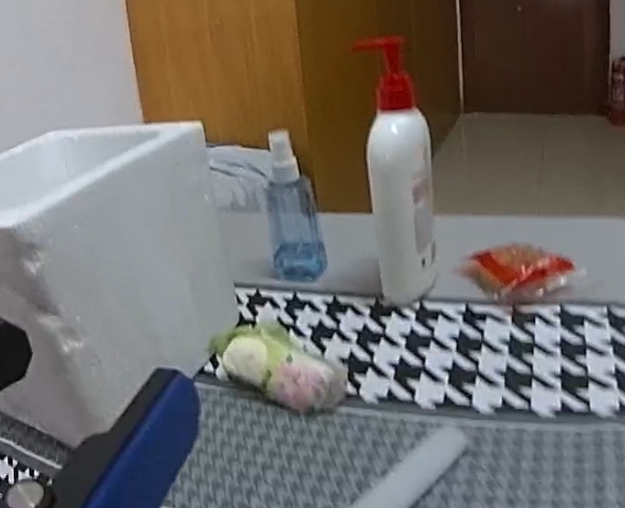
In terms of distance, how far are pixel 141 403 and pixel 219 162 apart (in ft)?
4.97

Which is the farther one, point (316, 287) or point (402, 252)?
point (316, 287)

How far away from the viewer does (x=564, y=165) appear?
2.68 metres

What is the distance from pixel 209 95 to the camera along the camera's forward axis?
1619mm

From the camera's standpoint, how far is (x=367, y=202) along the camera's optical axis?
2.05 m

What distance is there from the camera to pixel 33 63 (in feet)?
4.27

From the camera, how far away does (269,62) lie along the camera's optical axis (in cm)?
149.4

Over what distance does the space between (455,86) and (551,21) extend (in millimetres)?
806

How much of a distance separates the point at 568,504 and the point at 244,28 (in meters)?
1.48

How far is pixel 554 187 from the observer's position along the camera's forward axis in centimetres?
245.5

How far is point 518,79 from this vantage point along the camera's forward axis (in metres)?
3.56

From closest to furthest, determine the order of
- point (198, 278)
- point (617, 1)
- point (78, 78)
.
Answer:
1. point (198, 278)
2. point (78, 78)
3. point (617, 1)

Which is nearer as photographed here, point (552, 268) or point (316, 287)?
point (552, 268)

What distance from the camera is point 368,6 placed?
6.278ft

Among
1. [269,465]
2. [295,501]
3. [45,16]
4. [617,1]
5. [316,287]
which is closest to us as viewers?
[295,501]

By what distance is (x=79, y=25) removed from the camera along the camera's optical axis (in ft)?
4.67

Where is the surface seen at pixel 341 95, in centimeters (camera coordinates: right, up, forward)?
(8.5, 50.4, 174.9)

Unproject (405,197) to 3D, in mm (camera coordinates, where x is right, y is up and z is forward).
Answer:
(66, 40, 396)

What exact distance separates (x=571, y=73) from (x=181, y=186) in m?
3.73

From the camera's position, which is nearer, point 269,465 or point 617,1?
point 269,465

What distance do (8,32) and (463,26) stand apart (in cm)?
313.1

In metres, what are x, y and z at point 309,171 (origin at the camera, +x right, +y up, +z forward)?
(-0.010, 0.235, 1.606)

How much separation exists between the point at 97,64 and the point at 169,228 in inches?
55.08
